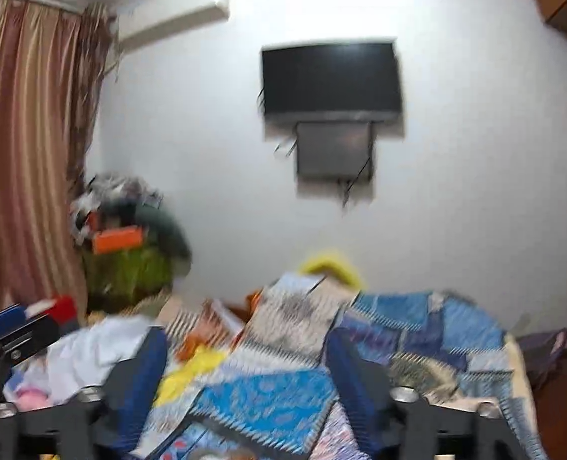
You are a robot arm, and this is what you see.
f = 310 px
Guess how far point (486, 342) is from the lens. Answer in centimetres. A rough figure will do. ~69cm
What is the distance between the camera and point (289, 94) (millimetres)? ~1525mm
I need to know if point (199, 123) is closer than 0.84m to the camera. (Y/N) N
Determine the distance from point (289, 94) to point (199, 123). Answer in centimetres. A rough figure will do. ~60cm
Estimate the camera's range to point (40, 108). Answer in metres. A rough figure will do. ~1.41m
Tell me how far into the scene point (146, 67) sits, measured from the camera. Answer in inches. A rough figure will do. ~72in
